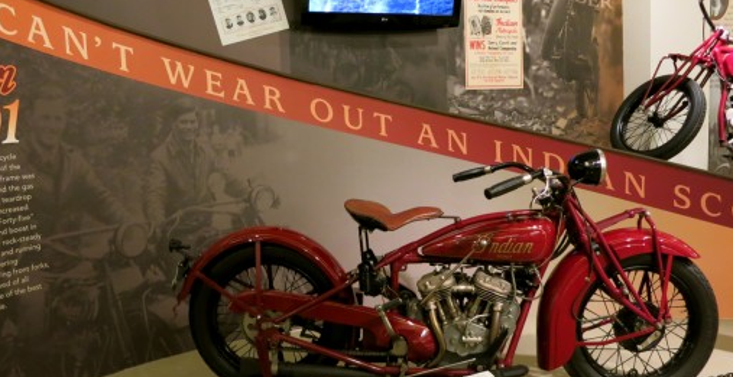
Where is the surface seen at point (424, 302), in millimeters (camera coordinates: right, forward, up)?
(242, 3191, -479)

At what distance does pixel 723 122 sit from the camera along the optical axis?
469 cm

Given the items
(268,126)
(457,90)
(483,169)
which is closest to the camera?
(483,169)

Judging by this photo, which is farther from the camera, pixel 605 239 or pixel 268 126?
pixel 268 126

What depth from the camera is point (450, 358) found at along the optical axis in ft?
10.5

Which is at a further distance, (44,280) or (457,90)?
(457,90)

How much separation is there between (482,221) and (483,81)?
1897 millimetres

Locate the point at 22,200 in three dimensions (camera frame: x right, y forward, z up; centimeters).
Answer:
(-155, 336, -5)

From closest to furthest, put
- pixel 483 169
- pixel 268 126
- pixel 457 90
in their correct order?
1. pixel 483 169
2. pixel 268 126
3. pixel 457 90

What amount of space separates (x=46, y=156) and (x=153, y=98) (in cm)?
62

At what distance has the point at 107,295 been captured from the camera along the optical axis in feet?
12.4

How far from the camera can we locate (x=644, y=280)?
3.41 metres

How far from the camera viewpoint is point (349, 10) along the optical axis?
14.2 ft

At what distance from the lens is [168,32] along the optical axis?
3920 mm

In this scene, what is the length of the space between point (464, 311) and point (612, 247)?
717 mm

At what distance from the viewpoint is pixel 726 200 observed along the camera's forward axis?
4111 millimetres

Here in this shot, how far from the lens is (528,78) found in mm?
5102

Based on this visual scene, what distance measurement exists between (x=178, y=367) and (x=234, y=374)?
23.4 inches

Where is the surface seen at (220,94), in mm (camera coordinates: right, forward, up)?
(-771, 3970, 496)

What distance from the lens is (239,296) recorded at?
10.8 feet

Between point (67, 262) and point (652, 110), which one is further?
point (652, 110)

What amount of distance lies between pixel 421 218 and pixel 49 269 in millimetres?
1769

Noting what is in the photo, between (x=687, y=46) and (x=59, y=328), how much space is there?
4.32 meters
